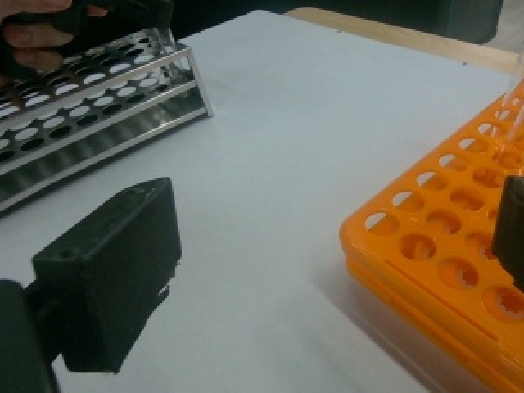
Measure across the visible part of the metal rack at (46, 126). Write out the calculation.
Real size ≈ 8.9 cm
Edge pixels: (46, 74), (89, 164)
Apparent size = √((89 - 46)² + (164 - 74)²) = 100 px
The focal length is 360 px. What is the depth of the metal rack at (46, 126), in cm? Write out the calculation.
Distance from the camera = focal length × real size / apparent size = 360 × 8.9 / 100 = 32.0 cm
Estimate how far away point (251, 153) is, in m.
0.325
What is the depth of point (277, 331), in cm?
20.1
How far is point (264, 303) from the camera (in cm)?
21.4
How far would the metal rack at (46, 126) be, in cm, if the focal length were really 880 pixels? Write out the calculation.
Distance from the camera = focal length × real size / apparent size = 880 × 8.9 / 100 = 78.3 cm
